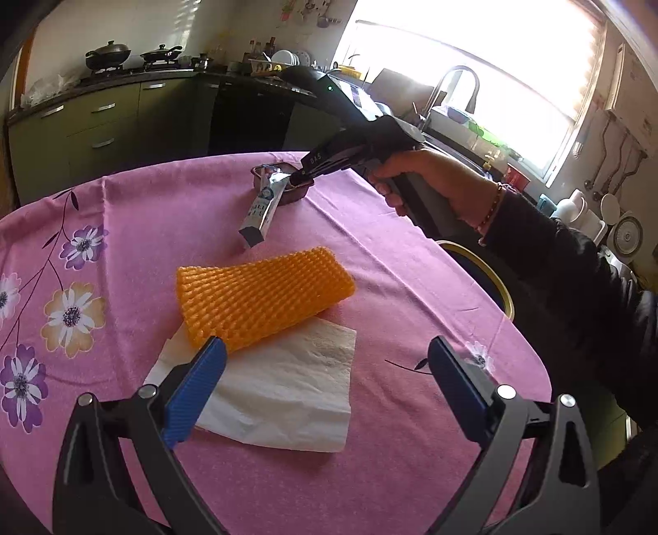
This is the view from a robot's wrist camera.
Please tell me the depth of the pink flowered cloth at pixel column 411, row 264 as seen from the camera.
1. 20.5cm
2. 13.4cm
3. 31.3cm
3
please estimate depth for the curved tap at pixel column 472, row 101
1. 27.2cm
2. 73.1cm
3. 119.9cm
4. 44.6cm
2
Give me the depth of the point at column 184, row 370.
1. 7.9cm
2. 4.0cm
1
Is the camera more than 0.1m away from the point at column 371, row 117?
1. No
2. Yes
2
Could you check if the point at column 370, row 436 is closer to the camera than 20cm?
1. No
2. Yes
2
